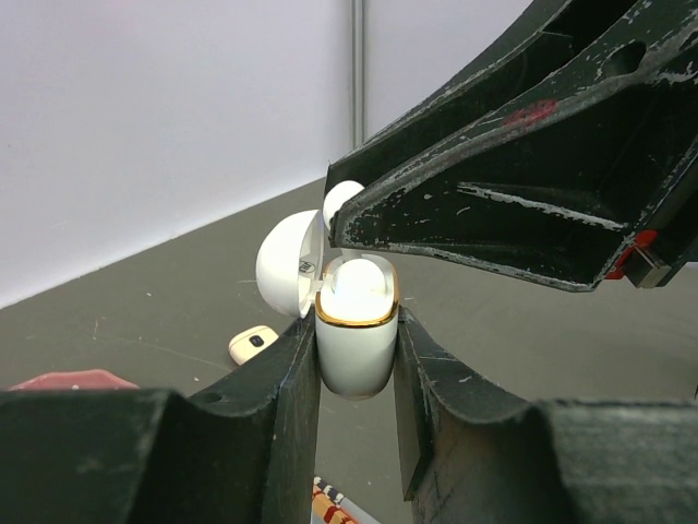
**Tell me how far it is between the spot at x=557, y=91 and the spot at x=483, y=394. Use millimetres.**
72mm.

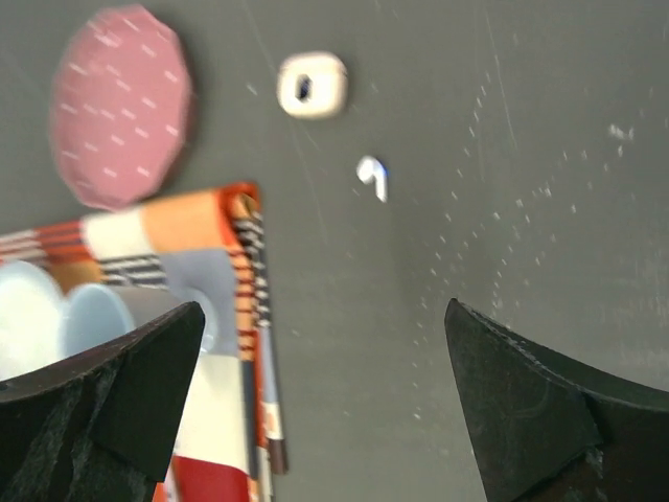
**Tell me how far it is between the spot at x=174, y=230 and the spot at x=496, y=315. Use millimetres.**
271mm.

